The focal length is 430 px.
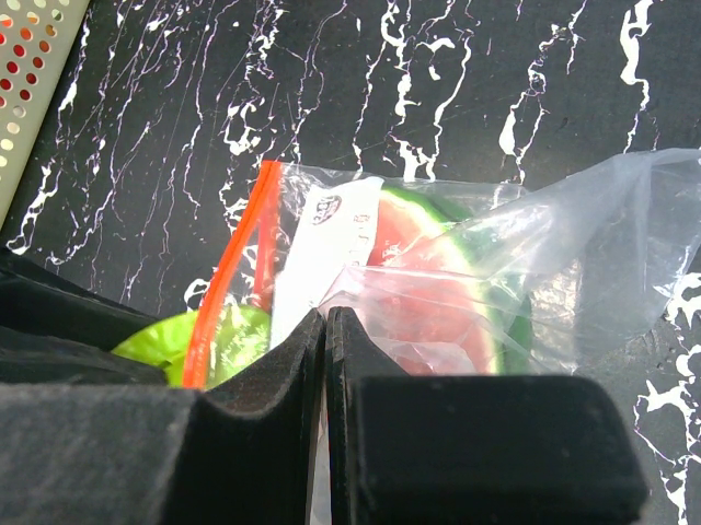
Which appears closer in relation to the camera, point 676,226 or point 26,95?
point 676,226

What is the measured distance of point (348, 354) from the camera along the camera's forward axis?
10.1 cm

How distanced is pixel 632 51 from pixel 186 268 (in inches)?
12.03

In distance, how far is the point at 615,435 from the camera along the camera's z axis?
0.031 meters

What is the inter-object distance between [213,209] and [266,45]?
0.422ft

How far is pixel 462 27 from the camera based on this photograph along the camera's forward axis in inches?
10.66

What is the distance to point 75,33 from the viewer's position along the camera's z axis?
37.8 cm

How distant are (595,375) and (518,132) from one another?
0.139m

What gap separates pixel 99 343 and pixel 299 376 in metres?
0.166

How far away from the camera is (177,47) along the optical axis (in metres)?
0.344

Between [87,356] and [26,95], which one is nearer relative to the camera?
[87,356]

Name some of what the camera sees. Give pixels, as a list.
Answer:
- watermelon slice [427, 273]

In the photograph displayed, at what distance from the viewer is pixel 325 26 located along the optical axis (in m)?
0.303

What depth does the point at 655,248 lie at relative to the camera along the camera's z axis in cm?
21.7

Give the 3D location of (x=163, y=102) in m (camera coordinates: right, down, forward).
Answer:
(-0.148, -0.130, 0.338)

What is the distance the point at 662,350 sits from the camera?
0.209m

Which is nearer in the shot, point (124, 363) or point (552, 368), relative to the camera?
point (124, 363)

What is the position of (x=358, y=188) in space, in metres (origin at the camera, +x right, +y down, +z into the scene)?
(0.004, -0.042, 0.232)
